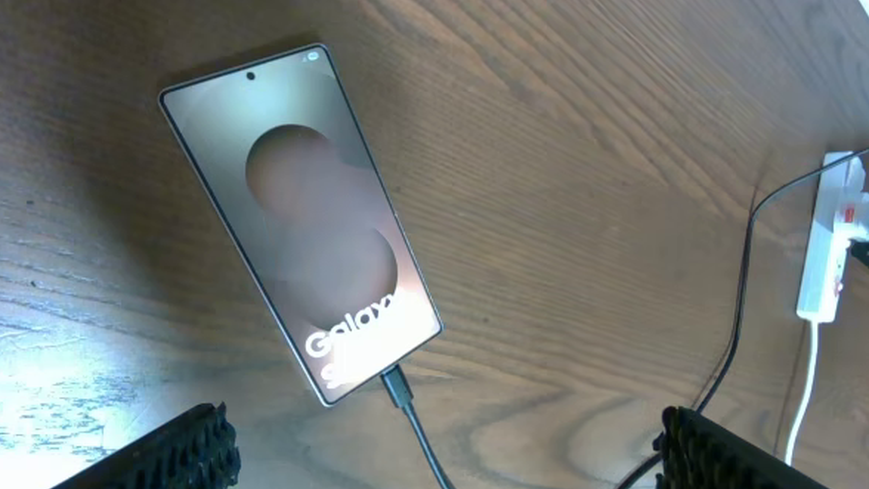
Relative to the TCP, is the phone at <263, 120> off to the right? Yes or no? no
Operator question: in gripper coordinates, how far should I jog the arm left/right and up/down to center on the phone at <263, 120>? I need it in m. left 0.086 and up 0.035
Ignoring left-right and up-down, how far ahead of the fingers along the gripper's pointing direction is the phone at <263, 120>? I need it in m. 0.151
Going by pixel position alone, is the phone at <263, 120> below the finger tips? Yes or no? no
